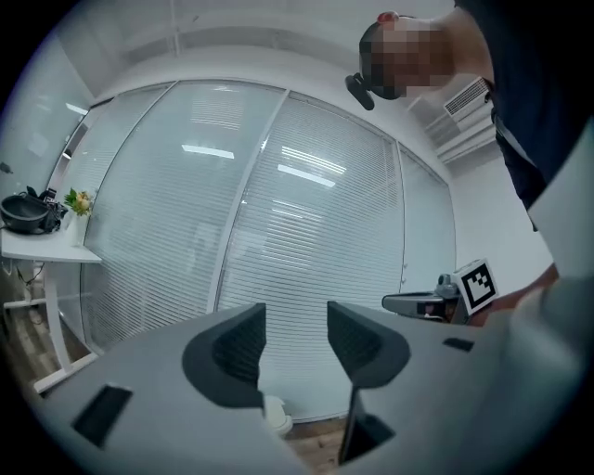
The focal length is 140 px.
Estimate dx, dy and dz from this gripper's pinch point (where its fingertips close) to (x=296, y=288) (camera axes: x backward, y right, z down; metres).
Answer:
(-0.475, -0.013, 0.163)

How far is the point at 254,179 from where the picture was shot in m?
0.58

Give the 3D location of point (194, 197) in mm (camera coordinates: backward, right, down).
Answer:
(-499, -433, -173)

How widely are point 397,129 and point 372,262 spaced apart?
1.24 meters

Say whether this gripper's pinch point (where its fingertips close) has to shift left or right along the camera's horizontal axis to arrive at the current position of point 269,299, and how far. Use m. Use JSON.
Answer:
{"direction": "left", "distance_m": 0.125}

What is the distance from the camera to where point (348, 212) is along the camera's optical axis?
677mm

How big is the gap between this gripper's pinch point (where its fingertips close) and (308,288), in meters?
0.52

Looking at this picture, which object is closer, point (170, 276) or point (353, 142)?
point (170, 276)

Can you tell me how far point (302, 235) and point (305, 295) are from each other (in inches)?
10.55

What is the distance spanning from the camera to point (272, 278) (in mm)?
564

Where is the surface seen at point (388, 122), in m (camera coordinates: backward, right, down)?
(-0.886, 0.790, -1.006)

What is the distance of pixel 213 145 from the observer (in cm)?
53.4

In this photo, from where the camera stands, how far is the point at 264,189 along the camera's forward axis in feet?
1.92

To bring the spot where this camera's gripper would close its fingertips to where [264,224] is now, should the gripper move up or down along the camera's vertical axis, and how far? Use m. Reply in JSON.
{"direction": "up", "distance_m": 0.113}

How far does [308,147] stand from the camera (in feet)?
2.18

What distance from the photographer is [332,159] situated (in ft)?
2.27

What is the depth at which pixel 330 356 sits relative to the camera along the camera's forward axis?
0.60 metres

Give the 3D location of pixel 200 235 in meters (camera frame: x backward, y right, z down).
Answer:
(-0.497, -0.387, -0.012)

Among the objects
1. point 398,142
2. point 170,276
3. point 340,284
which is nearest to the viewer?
point 170,276

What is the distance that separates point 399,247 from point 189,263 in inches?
42.77

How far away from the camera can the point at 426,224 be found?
0.86 m

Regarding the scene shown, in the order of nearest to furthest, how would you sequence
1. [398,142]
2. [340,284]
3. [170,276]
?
1. [170,276]
2. [340,284]
3. [398,142]

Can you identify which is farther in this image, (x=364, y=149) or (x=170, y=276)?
(x=364, y=149)

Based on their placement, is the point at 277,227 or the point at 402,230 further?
the point at 402,230

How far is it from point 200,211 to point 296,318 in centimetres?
61.5

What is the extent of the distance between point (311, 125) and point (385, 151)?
57.6 centimetres

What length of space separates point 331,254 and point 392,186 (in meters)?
0.65
